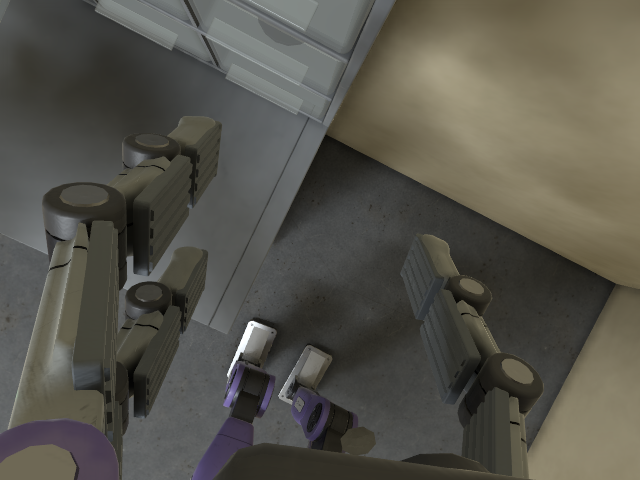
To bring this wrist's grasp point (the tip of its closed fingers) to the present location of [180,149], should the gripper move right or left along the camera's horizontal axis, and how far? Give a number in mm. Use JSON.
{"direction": "left", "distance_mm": 36}

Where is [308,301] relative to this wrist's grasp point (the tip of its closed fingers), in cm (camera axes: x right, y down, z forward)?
(-3.5, 19.8, 124.0)

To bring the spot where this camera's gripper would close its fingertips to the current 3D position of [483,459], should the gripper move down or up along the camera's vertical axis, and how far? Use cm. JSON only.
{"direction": "down", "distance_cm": 4.1}

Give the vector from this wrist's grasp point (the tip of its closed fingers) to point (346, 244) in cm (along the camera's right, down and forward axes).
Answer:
(9.1, 0.9, 123.4)

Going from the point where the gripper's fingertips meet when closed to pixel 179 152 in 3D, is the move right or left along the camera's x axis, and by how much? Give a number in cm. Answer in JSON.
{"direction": "left", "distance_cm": 3.6}

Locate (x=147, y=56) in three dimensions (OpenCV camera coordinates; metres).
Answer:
(-0.183, -0.194, 0.444)

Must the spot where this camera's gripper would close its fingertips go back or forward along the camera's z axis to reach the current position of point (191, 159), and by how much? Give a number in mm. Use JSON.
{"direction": "back", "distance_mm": 33}

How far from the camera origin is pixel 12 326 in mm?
1327

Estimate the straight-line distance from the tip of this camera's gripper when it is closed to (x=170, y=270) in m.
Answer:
0.053

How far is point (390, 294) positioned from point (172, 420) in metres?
0.838

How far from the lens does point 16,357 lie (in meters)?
1.336

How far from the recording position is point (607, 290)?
1.473 metres

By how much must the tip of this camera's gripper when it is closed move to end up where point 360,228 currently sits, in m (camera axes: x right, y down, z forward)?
(0.137, -0.044, 1.233)

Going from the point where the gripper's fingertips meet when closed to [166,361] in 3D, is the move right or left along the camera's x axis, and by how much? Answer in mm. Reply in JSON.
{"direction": "left", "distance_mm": 46}

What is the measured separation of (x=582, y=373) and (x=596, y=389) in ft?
0.272

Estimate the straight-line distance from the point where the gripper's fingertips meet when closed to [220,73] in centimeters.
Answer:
36.5

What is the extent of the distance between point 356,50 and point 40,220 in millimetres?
393

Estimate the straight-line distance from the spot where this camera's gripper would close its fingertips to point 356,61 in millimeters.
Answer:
154

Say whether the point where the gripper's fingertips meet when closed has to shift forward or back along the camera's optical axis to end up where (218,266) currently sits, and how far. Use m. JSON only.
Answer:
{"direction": "forward", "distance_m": 0.314}

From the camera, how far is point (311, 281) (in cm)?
138.9
